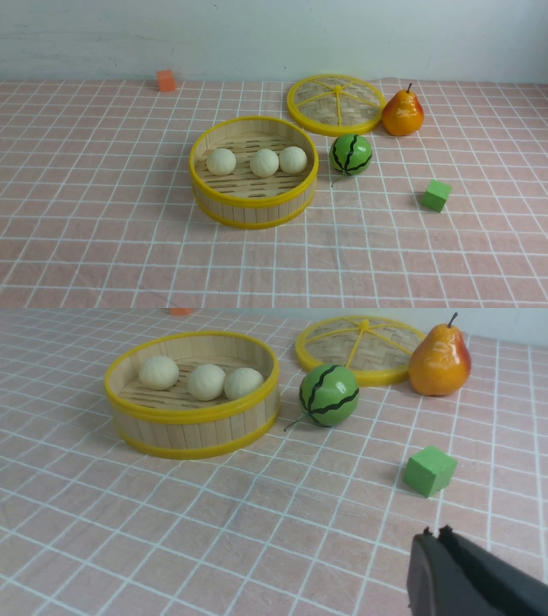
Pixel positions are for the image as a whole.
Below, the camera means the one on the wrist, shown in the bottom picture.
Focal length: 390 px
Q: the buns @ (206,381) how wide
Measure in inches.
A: 1.9 inches
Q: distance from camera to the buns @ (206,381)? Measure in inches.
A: 19.3 inches
